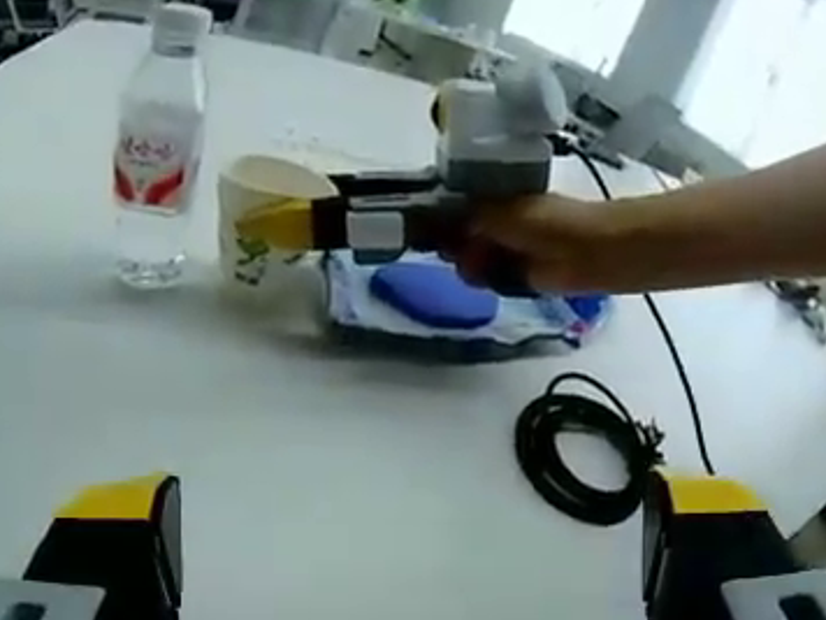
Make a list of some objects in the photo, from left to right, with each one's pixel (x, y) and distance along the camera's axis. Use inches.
1. clear plastic water bottle: [163, 105], 9.1 in
2. blue wet wipes package: [416, 303], 14.4 in
3. coiled black cable: [537, 428], 11.8 in

